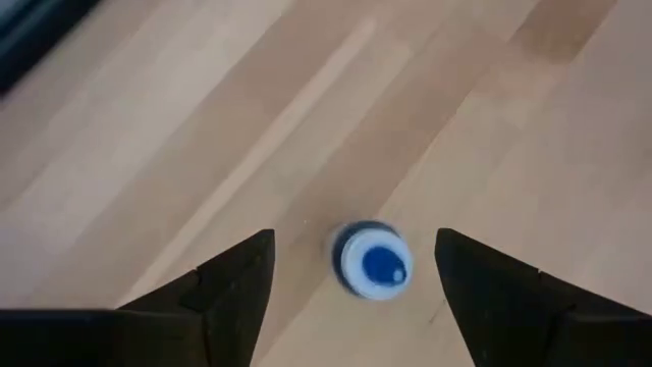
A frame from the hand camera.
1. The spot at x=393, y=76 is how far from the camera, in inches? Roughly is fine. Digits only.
9
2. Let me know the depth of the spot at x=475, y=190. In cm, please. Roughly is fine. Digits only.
23
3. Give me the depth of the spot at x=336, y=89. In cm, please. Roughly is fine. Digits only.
23
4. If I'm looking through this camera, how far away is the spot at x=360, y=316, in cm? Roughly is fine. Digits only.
22
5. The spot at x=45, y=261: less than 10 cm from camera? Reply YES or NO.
NO
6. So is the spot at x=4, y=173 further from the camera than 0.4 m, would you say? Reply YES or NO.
NO
